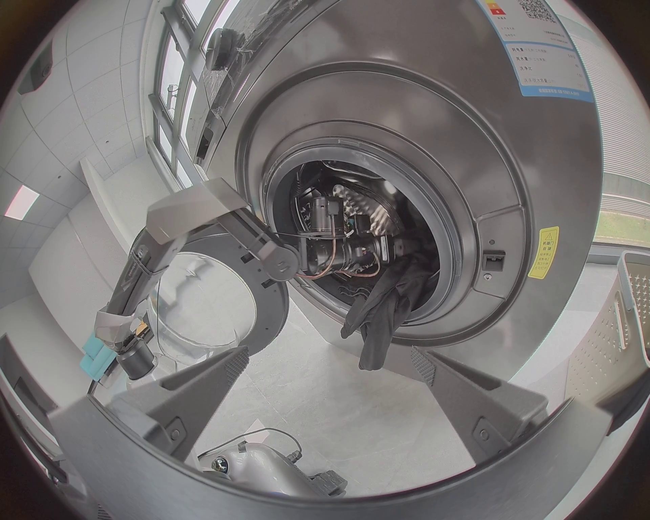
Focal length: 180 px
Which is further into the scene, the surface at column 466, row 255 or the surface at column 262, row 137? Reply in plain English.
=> Comparing how far the surface at column 466, row 255 and the surface at column 262, row 137 are from the camera, the farther is the surface at column 262, row 137.
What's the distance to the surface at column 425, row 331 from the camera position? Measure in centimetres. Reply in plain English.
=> The camera is separated from the surface at column 425, row 331 by 26.4 centimetres.
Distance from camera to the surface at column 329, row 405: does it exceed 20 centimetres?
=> Yes
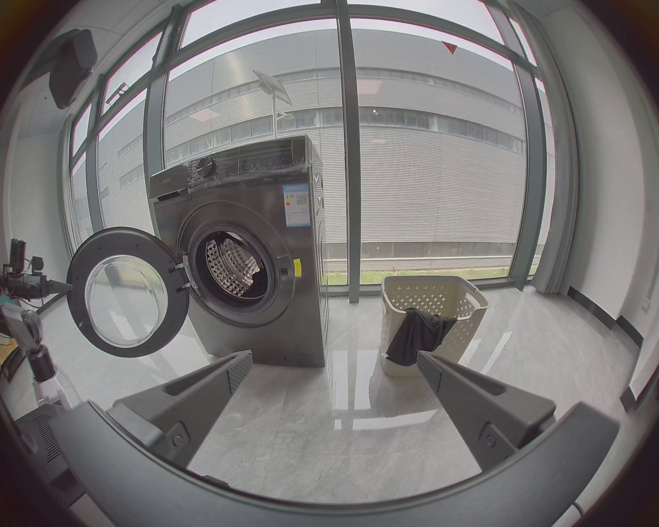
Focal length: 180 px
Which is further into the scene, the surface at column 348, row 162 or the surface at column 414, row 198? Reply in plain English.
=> Comparing how far the surface at column 348, row 162 and the surface at column 414, row 198 are from the camera, the farther is the surface at column 414, row 198.
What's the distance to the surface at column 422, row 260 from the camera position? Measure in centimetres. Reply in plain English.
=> The camera is separated from the surface at column 422, row 260 by 119.3 centimetres.
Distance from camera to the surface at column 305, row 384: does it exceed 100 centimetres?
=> No
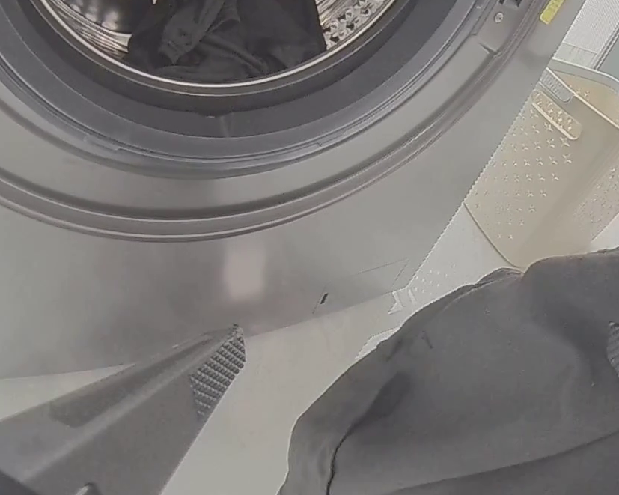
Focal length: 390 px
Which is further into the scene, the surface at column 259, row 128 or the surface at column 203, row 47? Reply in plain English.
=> Comparing how far the surface at column 259, row 128 and the surface at column 203, row 47 are from the camera, the farther is the surface at column 203, row 47.
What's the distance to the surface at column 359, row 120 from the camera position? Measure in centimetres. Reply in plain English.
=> The camera is separated from the surface at column 359, row 120 by 28.5 centimetres.
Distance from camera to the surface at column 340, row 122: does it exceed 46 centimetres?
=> No
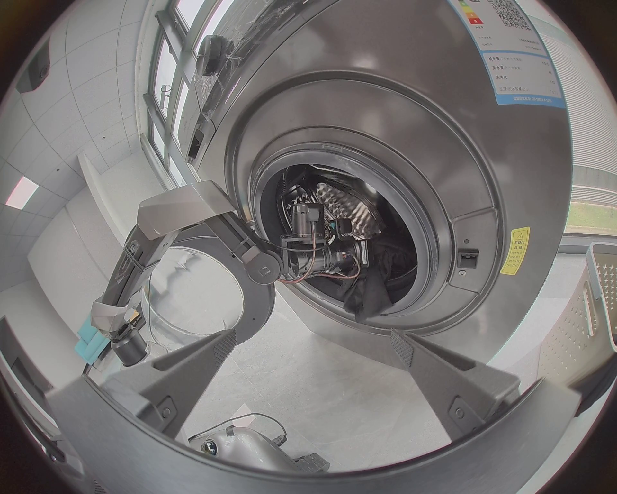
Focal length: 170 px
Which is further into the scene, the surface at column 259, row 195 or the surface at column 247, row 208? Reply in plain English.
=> Comparing how far the surface at column 259, row 195 and the surface at column 247, row 208 are from the camera, the farther is the surface at column 247, row 208.
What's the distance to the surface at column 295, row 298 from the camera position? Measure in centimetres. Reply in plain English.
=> The camera is separated from the surface at column 295, row 298 by 48.9 centimetres.
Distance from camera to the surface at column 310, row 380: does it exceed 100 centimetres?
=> No
